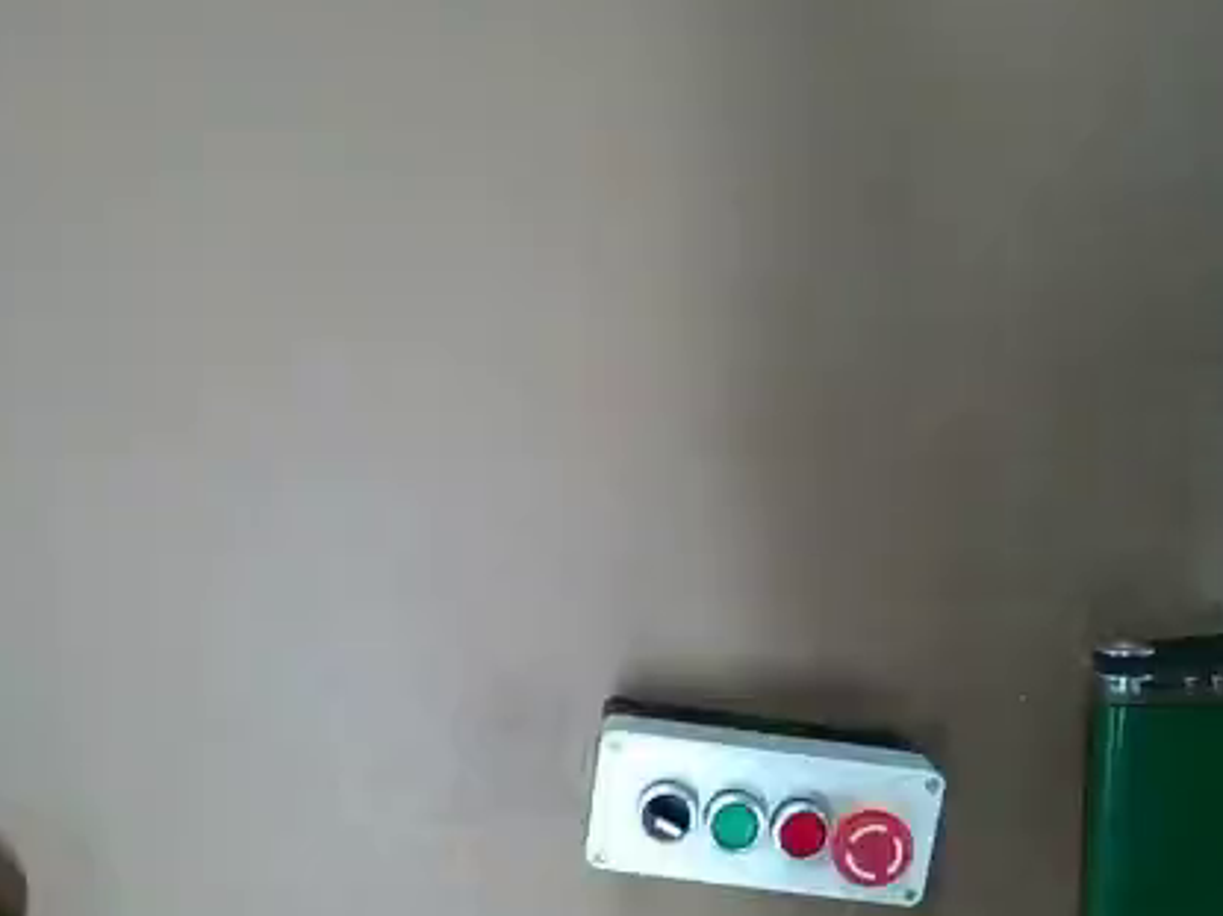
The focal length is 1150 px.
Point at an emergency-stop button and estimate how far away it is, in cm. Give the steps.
Pixel: (873, 849)
Edges: (832, 848), (912, 848)
Size in the image = 912 - 832 = 80 px
Real size: about 3.8 cm
Distance = focal length * real size / size in the image = 1150 * 3.8 / 80 = 54.6 cm
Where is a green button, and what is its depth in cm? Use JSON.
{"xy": [735, 820], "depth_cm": 55.2}
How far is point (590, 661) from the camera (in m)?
0.615
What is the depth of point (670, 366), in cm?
58.8
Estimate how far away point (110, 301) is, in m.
0.576
